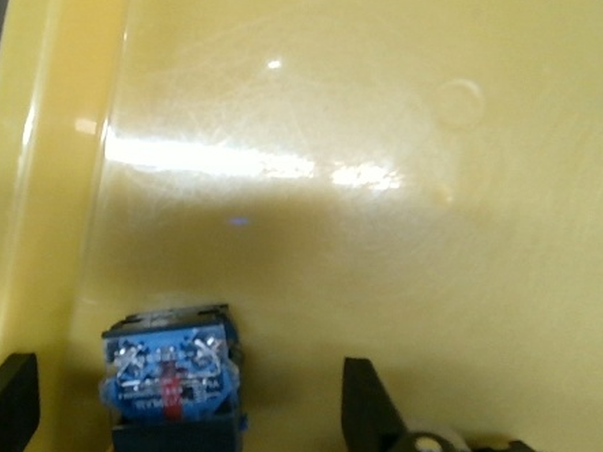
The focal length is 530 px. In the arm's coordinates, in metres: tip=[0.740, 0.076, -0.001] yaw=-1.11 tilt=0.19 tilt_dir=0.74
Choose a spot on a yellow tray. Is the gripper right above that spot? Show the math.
Yellow tray: pixel (332, 94)
Spot straight below the gripper: (194, 370)
Gap right in the image ≈ 0.044 m
Gap up in the image ≈ 0.085 m
Image right, in the arm's axes = (cos(yaw), sin(yaw)) = (cos(-1.11), sin(-1.11)) = (0.445, -0.896)
Image up, in the arm's axes = (-sin(yaw), cos(yaw)) = (0.896, 0.445)
Move = gap right · image right + gap up · image up = 0.044 · (0.445, -0.896) + 0.085 · (0.896, 0.445) = (0.096, -0.002) m
Goal = tip + move = (0.740, 0.076) + (0.096, -0.002) = (0.836, 0.074) m
Length of the move = √(0.096² + (-0.002)²) = 0.096 m
Lined up (within 0.02 m)? 0.096 ≥ 0.02, so no
